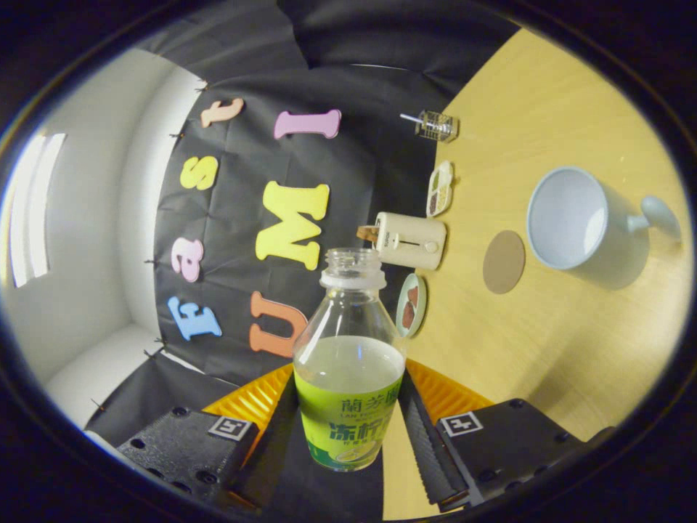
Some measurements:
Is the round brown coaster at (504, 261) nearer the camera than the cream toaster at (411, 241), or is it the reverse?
The round brown coaster
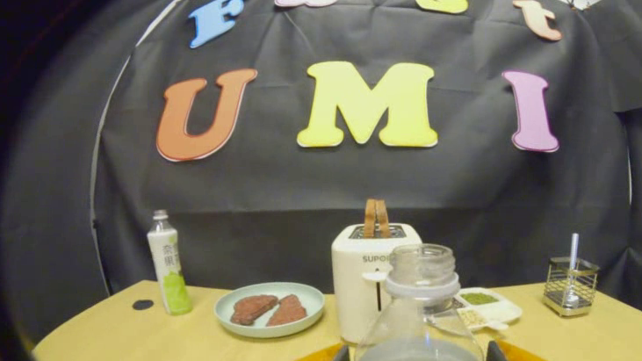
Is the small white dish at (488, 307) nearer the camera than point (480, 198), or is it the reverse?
The small white dish at (488, 307)
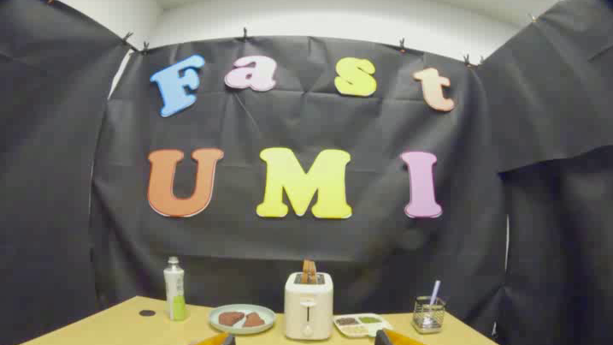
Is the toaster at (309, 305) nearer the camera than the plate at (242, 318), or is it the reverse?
The toaster
